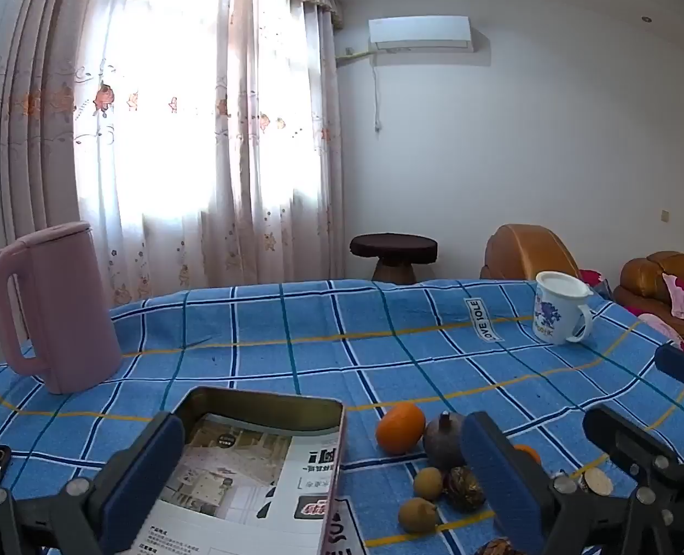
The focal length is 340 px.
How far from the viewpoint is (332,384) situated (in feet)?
1.22

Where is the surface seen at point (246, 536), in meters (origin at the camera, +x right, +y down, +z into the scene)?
(-0.065, 0.179, 0.174)

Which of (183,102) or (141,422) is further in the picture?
(183,102)

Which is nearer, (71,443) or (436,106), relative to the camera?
(71,443)

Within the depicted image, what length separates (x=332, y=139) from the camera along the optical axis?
7.831 feet

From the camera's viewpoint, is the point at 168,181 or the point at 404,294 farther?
the point at 168,181

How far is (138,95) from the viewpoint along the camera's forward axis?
0.92 meters

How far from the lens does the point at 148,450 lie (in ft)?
0.24

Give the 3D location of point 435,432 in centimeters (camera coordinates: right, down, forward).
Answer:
(7.8, 12.3, 24.4)

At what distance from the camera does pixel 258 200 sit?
5.432ft

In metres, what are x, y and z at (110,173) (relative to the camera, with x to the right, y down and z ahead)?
(-0.744, -0.371, 0.869)

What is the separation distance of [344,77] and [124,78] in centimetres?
202.6

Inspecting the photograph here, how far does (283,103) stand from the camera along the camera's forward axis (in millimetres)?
1827

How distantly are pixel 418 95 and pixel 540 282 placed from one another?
93.58 inches

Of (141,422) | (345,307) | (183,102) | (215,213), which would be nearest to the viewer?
(141,422)

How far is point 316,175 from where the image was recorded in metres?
2.25

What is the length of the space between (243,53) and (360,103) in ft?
4.28

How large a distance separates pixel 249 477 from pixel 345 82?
2.87 meters

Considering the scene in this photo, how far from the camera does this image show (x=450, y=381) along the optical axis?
37.2cm

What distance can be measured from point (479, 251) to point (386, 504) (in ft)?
8.25

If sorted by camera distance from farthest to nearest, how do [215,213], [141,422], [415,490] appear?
[215,213] > [141,422] > [415,490]

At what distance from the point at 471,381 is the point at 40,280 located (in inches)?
21.42

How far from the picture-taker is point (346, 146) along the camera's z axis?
8.553 ft
